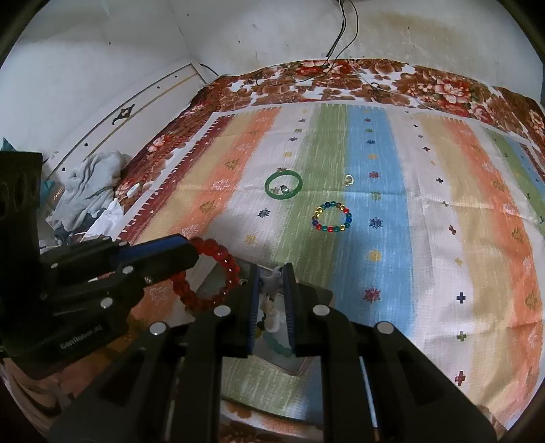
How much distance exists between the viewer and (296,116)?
588 millimetres

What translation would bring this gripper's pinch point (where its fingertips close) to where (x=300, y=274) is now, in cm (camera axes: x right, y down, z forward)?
(3.8, 3.9, 15.6)

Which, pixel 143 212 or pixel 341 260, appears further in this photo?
pixel 143 212

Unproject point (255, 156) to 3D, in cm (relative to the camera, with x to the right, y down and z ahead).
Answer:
(-4.1, -15.6, 49.6)

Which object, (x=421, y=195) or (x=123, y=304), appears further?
(x=421, y=195)

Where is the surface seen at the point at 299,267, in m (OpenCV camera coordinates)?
(0.039, 0.067, 0.291)

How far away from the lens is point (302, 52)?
2.664 ft

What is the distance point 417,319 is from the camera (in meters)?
0.193

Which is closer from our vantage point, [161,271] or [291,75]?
[161,271]

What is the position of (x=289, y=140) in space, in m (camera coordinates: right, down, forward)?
(0.044, -0.204, 0.504)

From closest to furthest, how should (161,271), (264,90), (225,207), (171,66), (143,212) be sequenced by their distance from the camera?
(161,271) → (225,207) → (143,212) → (264,90) → (171,66)

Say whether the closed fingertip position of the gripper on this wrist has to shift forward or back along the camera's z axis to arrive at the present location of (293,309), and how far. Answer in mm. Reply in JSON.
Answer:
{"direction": "back", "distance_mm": 48}

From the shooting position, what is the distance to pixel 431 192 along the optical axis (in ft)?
0.998

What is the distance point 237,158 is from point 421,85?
793mm

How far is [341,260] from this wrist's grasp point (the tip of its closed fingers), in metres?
0.181

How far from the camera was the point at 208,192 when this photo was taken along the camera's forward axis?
17.96 inches

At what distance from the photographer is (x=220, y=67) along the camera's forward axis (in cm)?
101.5

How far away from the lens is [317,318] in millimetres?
74

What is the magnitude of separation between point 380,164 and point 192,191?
42.6 centimetres

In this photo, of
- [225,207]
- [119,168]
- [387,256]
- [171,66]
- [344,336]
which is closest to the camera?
[344,336]

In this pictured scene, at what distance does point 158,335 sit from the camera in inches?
2.37

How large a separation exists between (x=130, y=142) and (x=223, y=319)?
101.7 cm

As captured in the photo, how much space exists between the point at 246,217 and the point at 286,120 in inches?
14.68

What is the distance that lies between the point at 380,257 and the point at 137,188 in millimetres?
657

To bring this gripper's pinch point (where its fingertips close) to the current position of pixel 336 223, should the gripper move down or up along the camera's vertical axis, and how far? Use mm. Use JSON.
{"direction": "up", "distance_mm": 31}

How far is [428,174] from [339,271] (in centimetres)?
28.0

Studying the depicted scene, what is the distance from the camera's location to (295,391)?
7.07 inches
